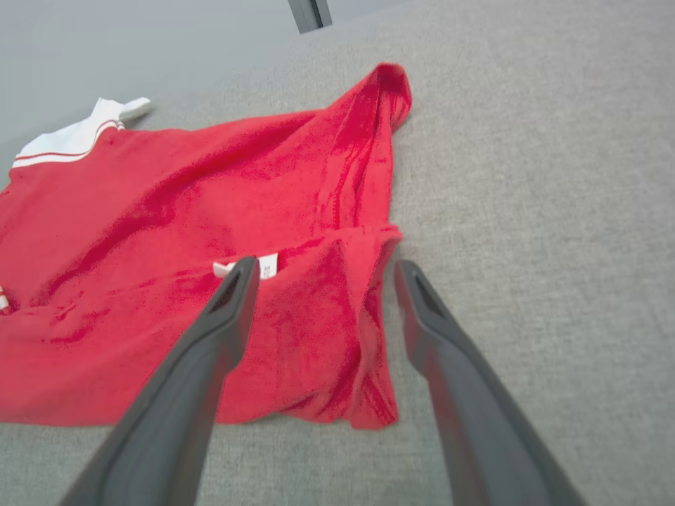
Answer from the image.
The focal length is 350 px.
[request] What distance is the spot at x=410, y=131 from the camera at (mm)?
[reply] 209 mm
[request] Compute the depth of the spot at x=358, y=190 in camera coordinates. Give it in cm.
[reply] 18.7 cm
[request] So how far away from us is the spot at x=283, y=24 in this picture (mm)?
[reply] 602 mm
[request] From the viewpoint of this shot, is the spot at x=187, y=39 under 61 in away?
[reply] Yes
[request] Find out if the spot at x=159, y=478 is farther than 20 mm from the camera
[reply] Yes
